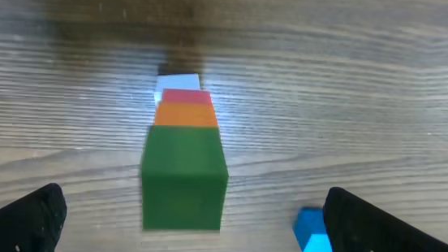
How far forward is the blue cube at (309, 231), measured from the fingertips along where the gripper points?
7.4cm
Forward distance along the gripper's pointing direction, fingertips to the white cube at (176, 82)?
8.4cm
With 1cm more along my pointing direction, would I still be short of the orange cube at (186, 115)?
yes
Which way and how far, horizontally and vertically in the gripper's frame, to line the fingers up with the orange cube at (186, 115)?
left 0.3cm, then up 2.4cm
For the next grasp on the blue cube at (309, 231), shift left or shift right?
right
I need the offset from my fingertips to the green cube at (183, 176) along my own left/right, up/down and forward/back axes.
left 0.3cm, then up 2.1cm, then back 1.1cm
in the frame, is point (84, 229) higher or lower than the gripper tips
lower
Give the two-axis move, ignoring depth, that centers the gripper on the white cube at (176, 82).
left 1.2cm, then up 1.5cm
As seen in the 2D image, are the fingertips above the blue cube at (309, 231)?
yes
